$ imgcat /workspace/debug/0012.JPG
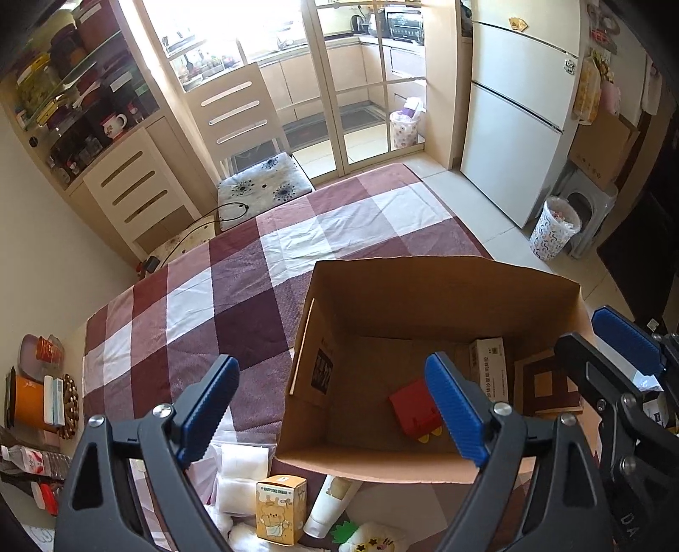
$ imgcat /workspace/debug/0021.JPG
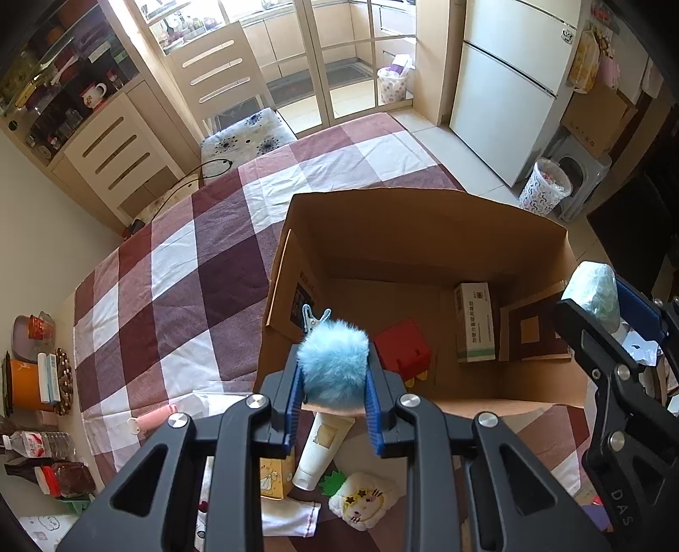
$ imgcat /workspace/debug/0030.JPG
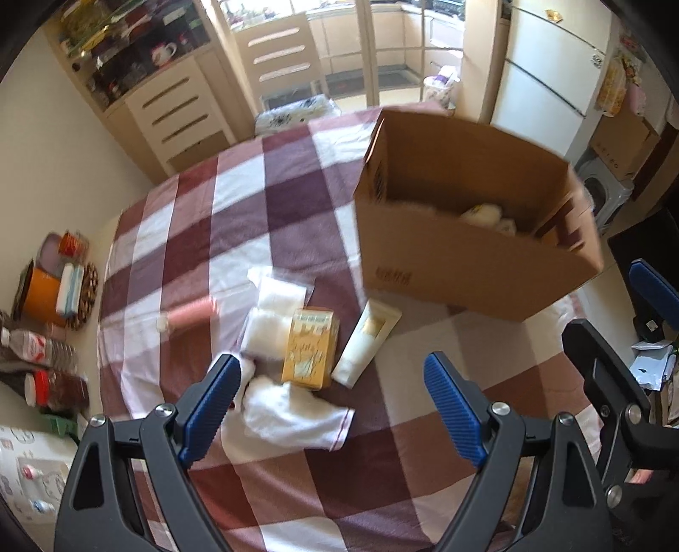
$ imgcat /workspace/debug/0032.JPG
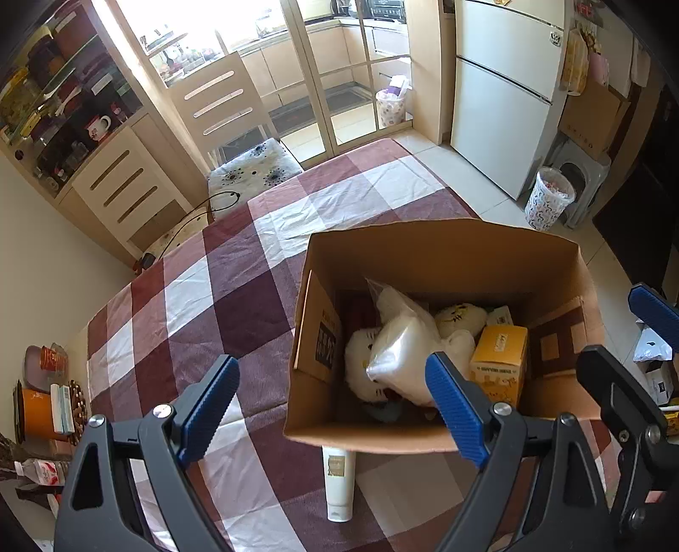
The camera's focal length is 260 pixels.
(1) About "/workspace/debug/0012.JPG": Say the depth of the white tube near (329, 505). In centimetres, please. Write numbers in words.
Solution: Twenty-two centimetres
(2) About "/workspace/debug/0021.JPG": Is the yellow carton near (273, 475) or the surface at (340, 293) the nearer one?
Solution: The yellow carton near (273, 475)
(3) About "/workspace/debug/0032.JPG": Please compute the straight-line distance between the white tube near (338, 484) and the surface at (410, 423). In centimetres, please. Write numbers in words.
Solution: Eleven centimetres
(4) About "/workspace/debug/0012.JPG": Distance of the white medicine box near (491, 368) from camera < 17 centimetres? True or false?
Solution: False
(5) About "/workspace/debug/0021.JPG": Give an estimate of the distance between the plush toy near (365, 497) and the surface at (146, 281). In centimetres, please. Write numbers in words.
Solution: Forty-six centimetres
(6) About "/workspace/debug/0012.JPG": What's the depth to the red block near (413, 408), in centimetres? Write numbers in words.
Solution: Twenty-five centimetres
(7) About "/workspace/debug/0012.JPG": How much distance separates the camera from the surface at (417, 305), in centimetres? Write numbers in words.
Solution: Twenty-five centimetres
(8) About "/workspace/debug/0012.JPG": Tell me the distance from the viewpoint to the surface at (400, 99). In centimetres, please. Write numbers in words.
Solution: One hundred forty-one centimetres
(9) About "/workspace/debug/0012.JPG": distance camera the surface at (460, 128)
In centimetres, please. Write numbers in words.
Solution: One hundred twenty-three centimetres
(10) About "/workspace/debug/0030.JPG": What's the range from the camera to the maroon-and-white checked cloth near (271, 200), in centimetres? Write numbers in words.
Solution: Forty-two centimetres
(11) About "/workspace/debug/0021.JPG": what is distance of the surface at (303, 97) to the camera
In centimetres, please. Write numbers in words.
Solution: One hundred forty-two centimetres
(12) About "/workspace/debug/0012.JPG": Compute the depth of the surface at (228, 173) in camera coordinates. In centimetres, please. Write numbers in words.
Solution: One hundred twenty-nine centimetres
